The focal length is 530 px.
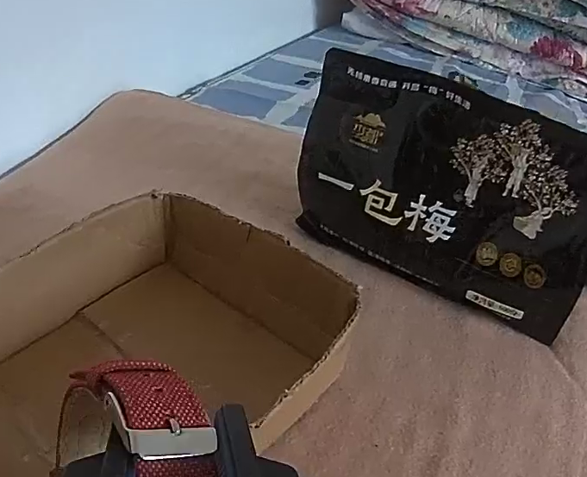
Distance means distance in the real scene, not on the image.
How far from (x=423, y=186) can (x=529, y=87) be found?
750 mm

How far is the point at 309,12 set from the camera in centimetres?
108.7

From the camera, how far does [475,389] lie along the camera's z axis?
12.77 inches

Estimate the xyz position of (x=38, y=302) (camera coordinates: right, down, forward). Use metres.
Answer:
(-0.158, 0.039, 0.302)

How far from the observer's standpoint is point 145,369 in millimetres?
109

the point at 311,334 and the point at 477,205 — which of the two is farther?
the point at 477,205

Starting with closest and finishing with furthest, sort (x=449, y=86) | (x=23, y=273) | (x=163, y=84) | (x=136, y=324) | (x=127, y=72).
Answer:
(x=23, y=273)
(x=136, y=324)
(x=449, y=86)
(x=127, y=72)
(x=163, y=84)

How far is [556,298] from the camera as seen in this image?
1.134 feet

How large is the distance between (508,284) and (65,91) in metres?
0.482

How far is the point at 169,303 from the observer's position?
34.7cm

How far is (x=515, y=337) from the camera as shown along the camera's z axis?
1.217 ft

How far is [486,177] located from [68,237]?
0.937 ft

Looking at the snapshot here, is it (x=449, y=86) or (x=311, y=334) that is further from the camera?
(x=449, y=86)

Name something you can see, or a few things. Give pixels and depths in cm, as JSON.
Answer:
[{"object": "red-strapped watch", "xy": [157, 400], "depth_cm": 9.9}, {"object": "open cardboard box", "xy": [303, 297], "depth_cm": 31.7}, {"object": "black snack bag", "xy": [458, 211], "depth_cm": 37.6}]

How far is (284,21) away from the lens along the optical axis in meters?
0.995

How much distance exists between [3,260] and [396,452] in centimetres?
31.8

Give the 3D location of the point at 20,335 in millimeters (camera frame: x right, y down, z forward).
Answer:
(-169, 61, 297)

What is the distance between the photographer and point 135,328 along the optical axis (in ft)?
1.067
